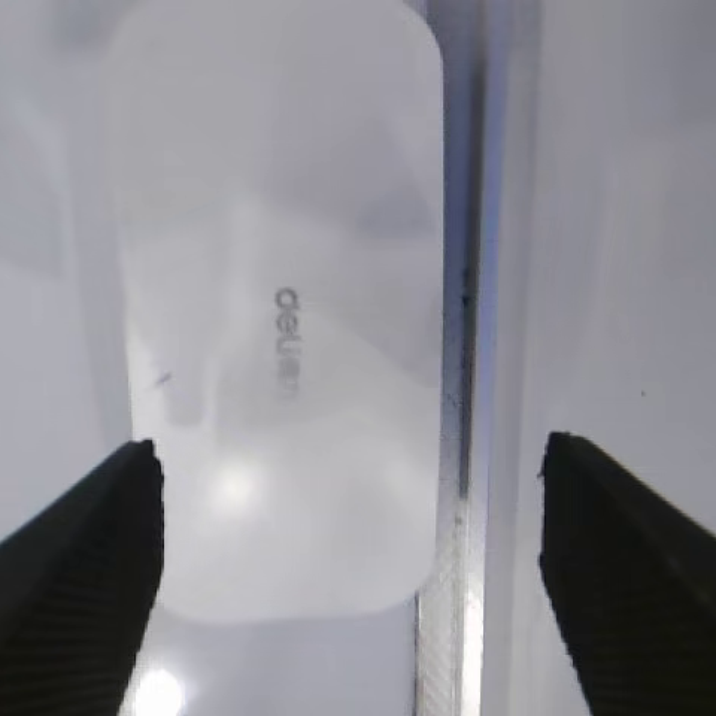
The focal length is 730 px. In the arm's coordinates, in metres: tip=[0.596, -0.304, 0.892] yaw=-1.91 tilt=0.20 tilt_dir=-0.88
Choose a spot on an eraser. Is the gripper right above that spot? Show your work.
Eraser: at (275, 327)
Spot straight below the gripper: (334, 419)
Error right in the image ≈ -0.011 m
Error up in the image ≈ 0.018 m
Image right, in the arm's axes = (cos(yaw), sin(yaw)) = (cos(-1.91), sin(-1.91)) = (-0.333, -0.943)
Image up, in the arm's axes = (-sin(yaw), cos(yaw)) = (0.943, -0.333)
Move = error right × image right + error up × image up = -0.011 × (-0.333, -0.943) + 0.018 × (0.943, -0.333) = (0.021, 0.004) m
Goal = tip + move = (0.596, -0.304) + (0.021, 0.004) = (0.617, -0.300) m
Length of the move = √(0.021² + 0.004²) = 0.021 m
Lined up (within 0.02 m)? 0.021 ≥ 0.02, so no
